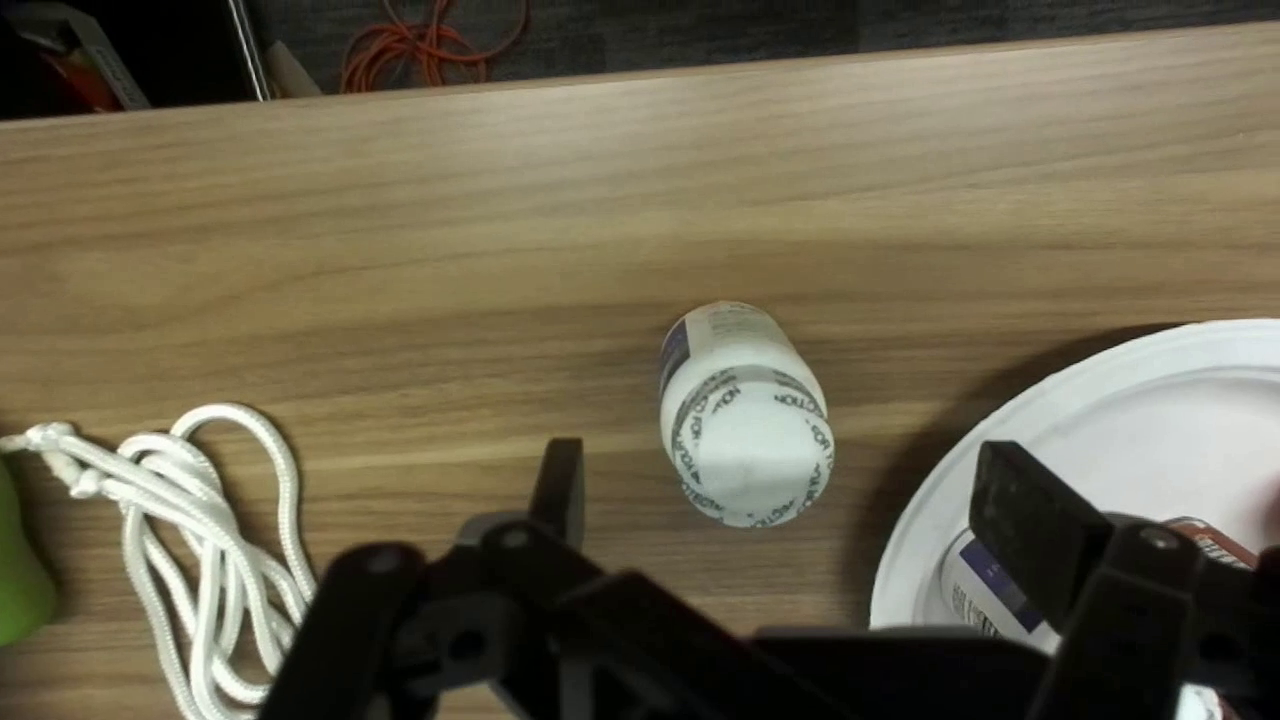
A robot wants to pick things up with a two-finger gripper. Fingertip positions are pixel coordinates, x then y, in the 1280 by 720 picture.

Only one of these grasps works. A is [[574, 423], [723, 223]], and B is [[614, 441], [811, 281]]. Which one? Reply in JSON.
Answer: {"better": "B", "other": "slips"}

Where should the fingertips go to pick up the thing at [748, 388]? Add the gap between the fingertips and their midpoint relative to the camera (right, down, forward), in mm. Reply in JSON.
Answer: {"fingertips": [[636, 438], [852, 374]], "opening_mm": 64, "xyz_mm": [28, 12, 209]}

